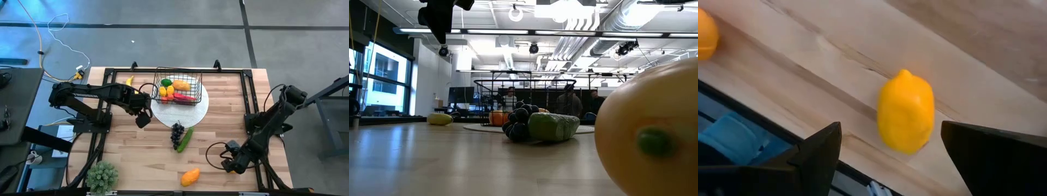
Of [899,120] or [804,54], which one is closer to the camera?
[899,120]

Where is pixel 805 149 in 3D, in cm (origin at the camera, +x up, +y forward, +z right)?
(-2.0, 6.8, -2.7)

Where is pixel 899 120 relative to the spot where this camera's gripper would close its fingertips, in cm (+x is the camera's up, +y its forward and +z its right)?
(0.2, 2.2, 0.7)

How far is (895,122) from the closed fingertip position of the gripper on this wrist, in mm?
24

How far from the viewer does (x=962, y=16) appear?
124 millimetres

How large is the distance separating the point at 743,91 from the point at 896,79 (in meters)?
0.19

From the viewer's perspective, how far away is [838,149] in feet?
0.33

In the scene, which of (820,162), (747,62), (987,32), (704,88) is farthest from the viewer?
(704,88)

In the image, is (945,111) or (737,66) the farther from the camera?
(737,66)

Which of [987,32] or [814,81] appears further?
[814,81]

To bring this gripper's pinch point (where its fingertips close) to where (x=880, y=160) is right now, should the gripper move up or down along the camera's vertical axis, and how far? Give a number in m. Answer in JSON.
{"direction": "down", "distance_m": 0.057}

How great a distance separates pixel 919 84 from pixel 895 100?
23 mm

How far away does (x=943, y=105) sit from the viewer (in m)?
0.16

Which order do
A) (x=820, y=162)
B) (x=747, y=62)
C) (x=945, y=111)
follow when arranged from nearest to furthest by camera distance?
(x=820, y=162), (x=945, y=111), (x=747, y=62)

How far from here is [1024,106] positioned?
0.473 ft

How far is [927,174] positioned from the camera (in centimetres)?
20.7

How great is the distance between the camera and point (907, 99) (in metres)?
0.13

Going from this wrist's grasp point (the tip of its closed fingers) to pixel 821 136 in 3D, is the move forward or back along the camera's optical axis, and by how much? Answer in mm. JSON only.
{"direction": "back", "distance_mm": 27}

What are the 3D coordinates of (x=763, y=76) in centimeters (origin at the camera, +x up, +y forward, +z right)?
(2.5, 19.3, -12.3)

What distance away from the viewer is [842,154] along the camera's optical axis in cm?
22.3

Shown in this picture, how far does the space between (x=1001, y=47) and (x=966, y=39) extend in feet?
0.08

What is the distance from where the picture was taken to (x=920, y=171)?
207 mm

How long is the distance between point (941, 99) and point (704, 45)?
21.3 centimetres

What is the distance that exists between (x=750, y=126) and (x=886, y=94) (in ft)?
0.69

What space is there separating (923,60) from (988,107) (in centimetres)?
7.1

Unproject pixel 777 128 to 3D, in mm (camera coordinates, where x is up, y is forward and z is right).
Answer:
(-38, 227, -127)

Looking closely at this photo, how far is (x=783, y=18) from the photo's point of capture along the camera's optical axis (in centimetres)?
15.6
